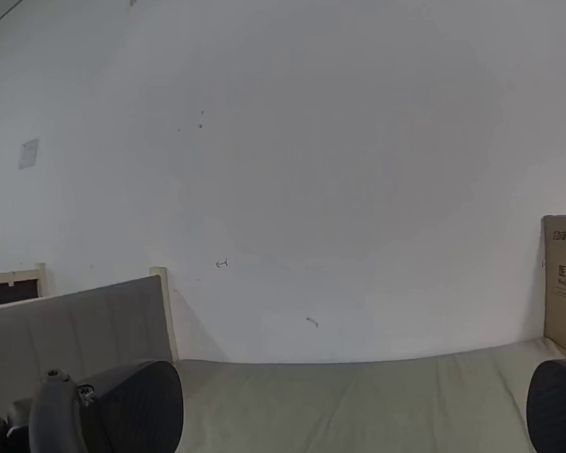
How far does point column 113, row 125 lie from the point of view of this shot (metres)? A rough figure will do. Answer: 1.34 metres
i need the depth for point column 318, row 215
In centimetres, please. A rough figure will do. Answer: 109 centimetres
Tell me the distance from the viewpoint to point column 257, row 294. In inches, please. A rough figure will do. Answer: 45 inches
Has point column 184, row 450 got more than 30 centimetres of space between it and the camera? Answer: yes
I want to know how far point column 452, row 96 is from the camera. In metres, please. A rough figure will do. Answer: 0.96 metres
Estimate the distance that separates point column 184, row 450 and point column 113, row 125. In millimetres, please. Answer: 1369 millimetres
